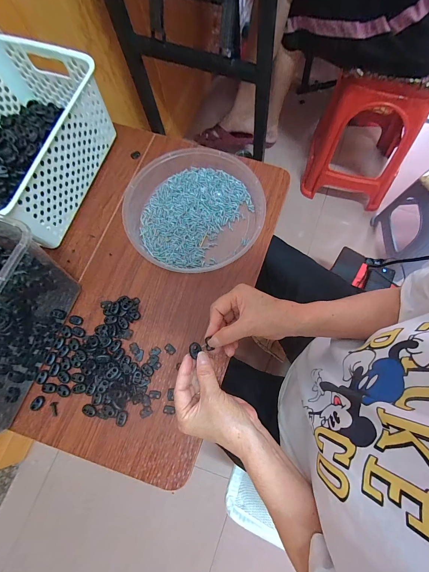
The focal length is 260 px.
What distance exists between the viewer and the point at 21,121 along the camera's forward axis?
0.574 metres

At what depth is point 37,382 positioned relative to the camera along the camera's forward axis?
412mm

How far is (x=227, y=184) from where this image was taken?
51.1cm

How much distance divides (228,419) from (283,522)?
0.421 ft

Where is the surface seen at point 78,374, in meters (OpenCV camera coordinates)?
(-0.207, 0.146, 0.409)

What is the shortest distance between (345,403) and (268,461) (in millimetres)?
107

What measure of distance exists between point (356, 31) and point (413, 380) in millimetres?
872

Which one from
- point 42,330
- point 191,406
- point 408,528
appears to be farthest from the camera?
point 42,330

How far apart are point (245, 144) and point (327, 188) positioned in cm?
38.2

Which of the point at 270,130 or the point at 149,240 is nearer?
the point at 149,240

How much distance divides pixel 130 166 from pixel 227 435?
0.519 metres

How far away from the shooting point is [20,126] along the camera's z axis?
566 millimetres

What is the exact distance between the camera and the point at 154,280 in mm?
459

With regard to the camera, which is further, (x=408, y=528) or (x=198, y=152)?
(x=198, y=152)

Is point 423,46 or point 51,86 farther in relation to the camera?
point 423,46

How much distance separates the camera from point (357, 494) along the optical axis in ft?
0.572

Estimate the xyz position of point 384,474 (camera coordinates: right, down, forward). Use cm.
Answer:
(13.1, 14.6, 16.0)

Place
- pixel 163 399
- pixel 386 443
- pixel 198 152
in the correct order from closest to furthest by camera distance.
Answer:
pixel 386 443, pixel 163 399, pixel 198 152

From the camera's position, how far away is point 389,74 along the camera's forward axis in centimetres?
71.6

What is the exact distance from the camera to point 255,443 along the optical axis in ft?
0.836

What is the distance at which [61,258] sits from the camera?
504mm

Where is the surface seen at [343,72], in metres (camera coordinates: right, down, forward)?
(0.360, -0.559, 0.766)

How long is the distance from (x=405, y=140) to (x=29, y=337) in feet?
3.729
